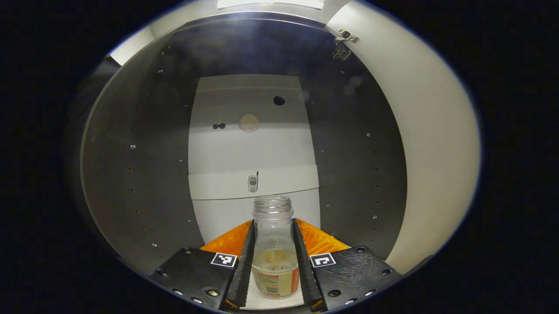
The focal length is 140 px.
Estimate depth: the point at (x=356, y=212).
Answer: 21.5 centimeters.
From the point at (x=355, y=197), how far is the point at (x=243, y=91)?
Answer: 41.0 centimeters.
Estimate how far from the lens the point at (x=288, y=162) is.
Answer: 34.7 centimeters.
